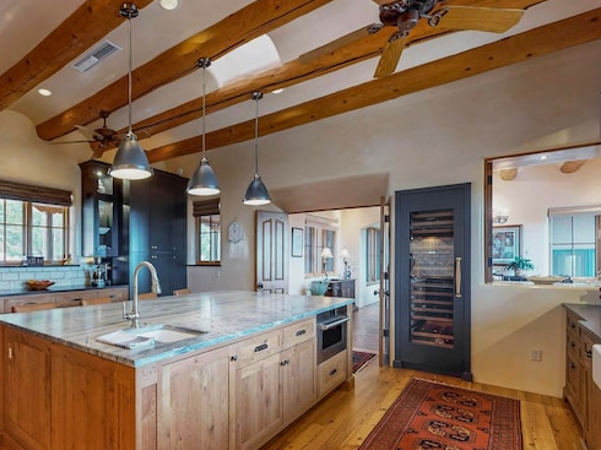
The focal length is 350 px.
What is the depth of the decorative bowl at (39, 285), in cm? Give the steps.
Edges: (24, 284), (54, 284)
Physical span ≈ 39.9 cm
Span in pixels = 54 − 24 = 30 px
Distance = focal length × physical span / span in pixels = 350 × 39.9 / 30 = 465.5 cm
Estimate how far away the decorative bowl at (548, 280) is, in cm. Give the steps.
Edges: (529, 279), (563, 280)
Physical span ≈ 35.3 cm
Span in pixels = √((563 − 529)² + (280 − 279)²) = 34 px
Distance = focal length × physical span / span in pixels = 350 × 35.3 / 34 = 363.4 cm
